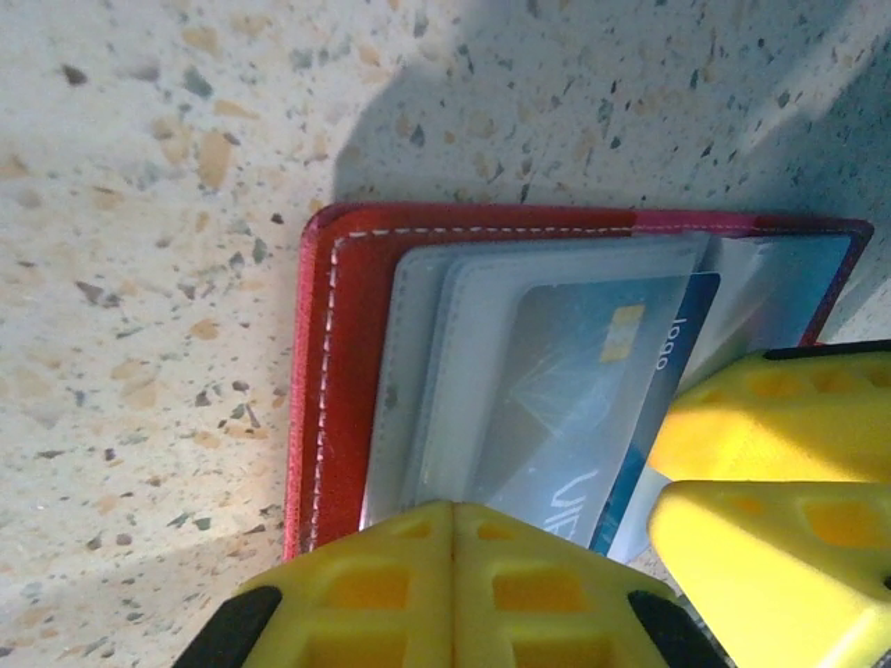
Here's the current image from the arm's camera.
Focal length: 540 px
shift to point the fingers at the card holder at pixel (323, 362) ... 0.017 m to the left, then 0.037 m up
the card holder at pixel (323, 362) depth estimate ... 0.071 m
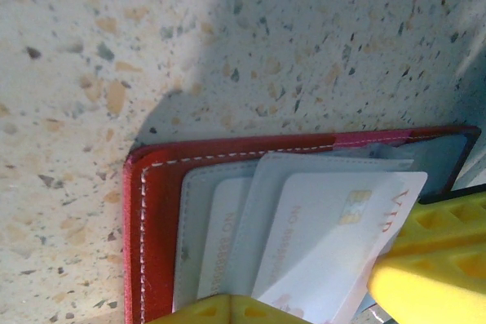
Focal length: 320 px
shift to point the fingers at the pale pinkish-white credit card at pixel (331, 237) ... 0.032 m to the right, then 0.016 m up
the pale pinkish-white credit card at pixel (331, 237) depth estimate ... 0.100 m
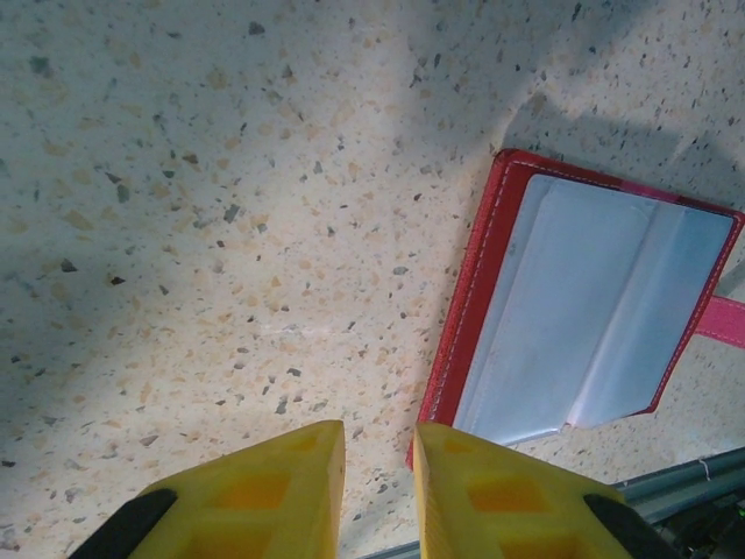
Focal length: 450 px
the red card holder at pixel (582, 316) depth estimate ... 0.158 m
